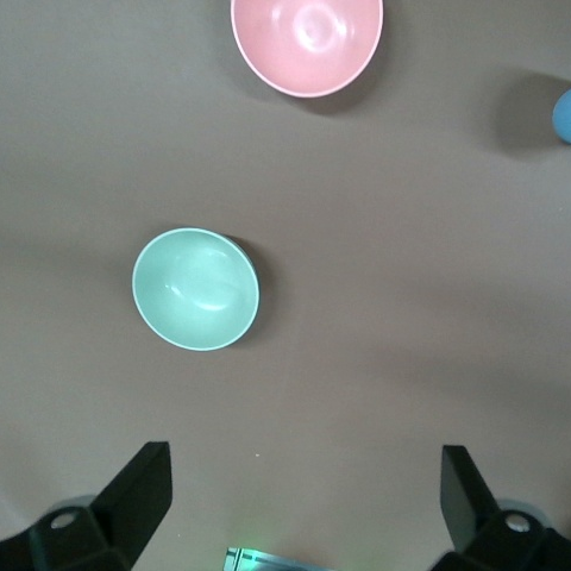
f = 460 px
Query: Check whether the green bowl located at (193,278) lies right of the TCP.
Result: no
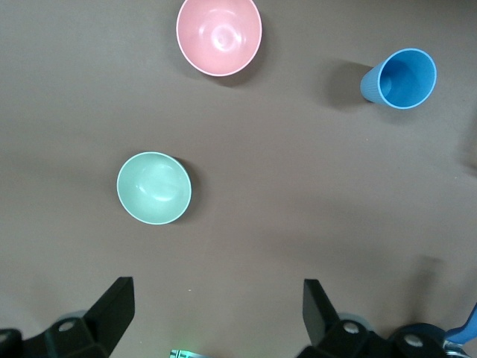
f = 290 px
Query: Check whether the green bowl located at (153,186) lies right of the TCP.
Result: no
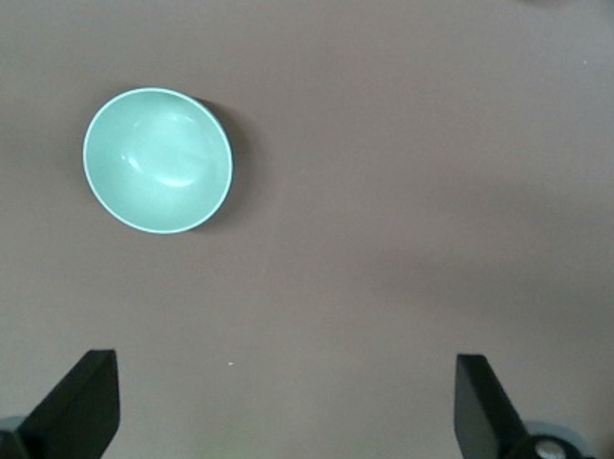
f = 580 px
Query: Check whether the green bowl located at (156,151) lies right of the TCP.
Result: no
